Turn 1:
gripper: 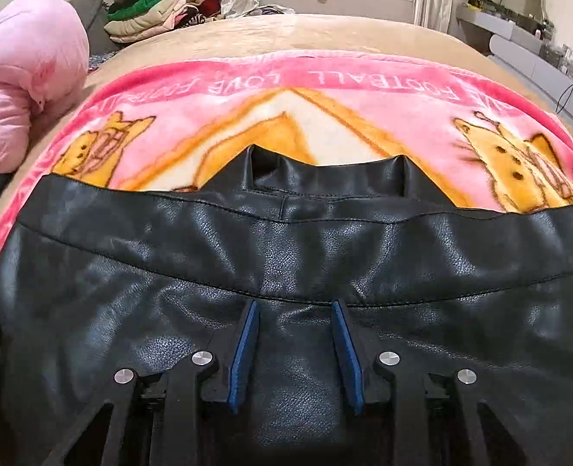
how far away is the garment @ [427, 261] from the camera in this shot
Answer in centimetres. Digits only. 10.5
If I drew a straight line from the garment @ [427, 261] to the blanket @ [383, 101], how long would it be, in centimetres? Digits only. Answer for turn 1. 25.9
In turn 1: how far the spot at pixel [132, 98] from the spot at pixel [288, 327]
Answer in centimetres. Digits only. 48.8
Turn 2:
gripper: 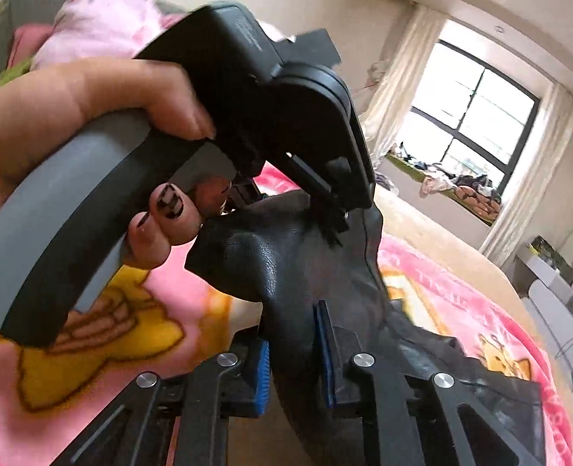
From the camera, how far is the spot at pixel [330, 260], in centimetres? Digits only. 14.9
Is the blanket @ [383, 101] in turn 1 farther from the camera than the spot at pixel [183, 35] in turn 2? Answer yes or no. Yes
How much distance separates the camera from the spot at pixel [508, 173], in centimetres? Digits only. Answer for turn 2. 239.6
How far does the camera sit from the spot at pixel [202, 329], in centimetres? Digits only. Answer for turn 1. 10.0
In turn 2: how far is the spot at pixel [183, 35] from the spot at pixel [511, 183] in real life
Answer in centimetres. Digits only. 326.8
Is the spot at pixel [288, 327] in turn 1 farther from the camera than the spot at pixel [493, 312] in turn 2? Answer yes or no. No
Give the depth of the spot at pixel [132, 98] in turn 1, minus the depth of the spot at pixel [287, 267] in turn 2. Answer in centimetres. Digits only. 26.5
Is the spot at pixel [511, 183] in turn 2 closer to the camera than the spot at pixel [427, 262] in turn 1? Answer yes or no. No
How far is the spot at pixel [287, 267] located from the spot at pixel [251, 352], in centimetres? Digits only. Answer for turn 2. 4.1
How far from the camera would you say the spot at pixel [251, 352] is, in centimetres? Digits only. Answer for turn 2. 8.6
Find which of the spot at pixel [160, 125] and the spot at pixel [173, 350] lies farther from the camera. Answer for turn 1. spot at pixel [160, 125]
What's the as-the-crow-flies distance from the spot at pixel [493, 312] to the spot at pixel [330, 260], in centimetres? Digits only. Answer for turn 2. 67.6
